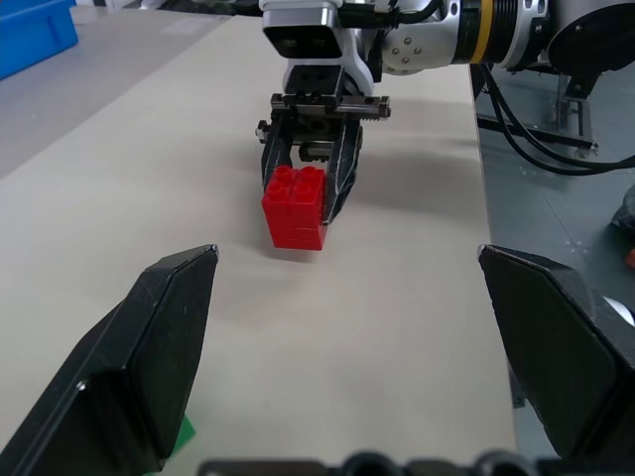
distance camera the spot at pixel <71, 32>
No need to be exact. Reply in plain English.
The range from the camera to the spot at pixel <71, 32> is 56 centimetres.
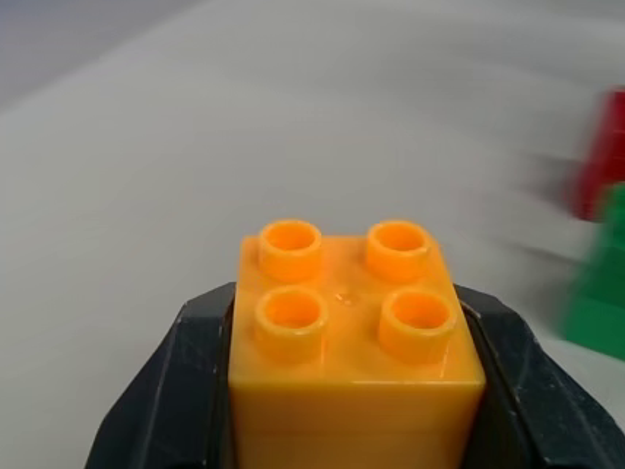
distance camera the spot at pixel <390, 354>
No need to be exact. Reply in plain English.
The range from the camera to the spot at pixel <390, 354> is 7 centimetres.
